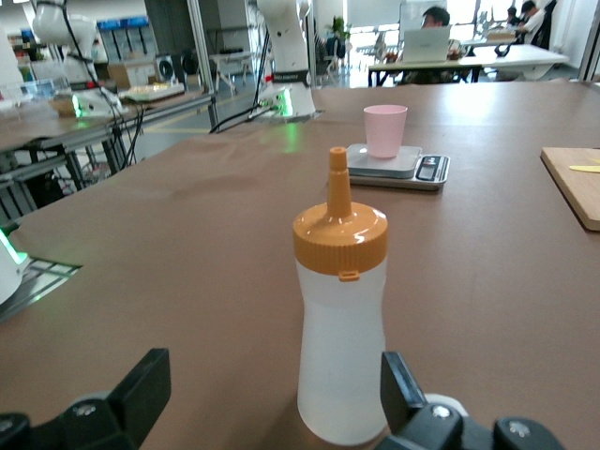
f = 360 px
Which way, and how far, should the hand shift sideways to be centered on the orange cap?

Right 0.031 meters.

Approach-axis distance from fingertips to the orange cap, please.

0.028 meters.

